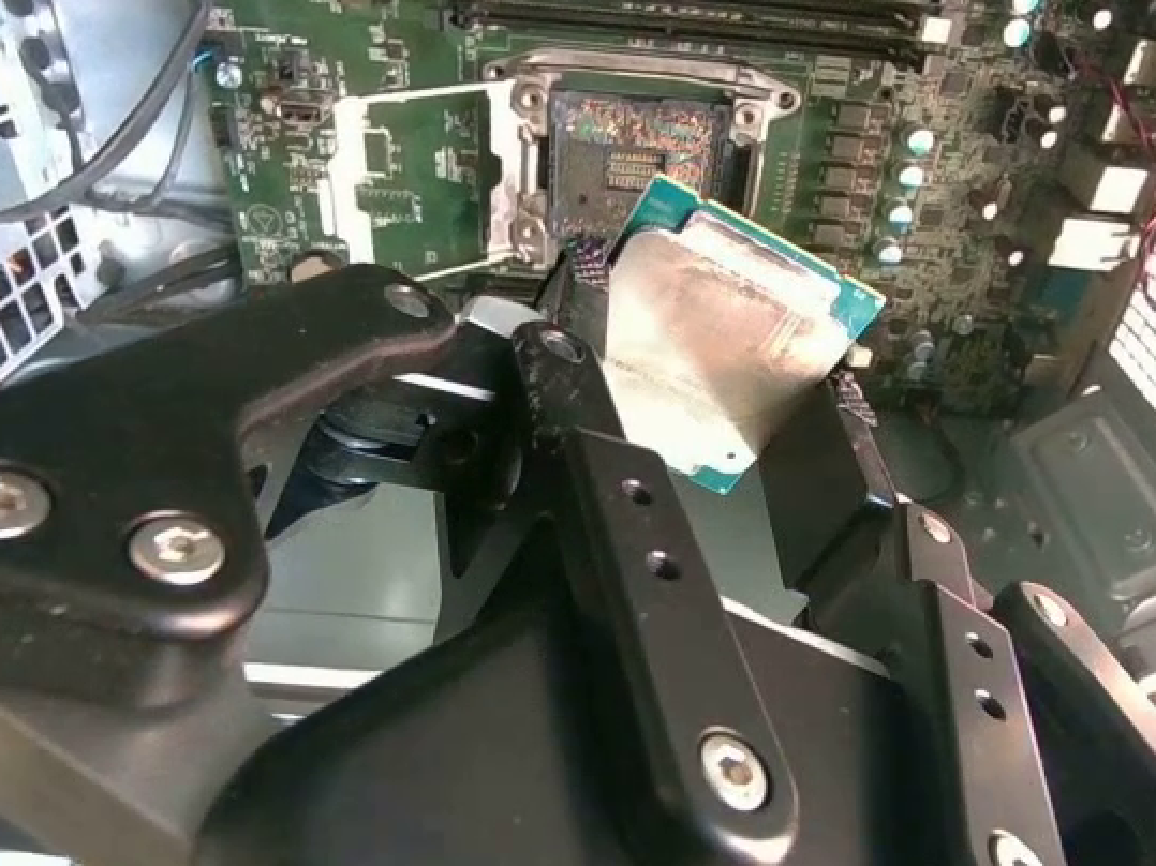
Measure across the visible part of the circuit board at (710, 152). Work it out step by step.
Physical span ≈ 28.4 cm
Opposite edges: (224, 152), (1062, 152)
Span in pixels = 1062 − 224 = 838 px
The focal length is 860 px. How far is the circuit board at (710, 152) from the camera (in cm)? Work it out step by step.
Depth = focal length × physical span ÷ span in pixels = 860 × 28.4 ÷ 838 = 29.1 cm
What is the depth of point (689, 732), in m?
0.06
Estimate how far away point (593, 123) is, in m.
0.28
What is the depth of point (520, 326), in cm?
11.7
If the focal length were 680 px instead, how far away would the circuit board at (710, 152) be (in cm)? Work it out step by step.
Depth = focal length × physical span ÷ span in pixels = 680 × 28.4 ÷ 838 = 23.0 cm
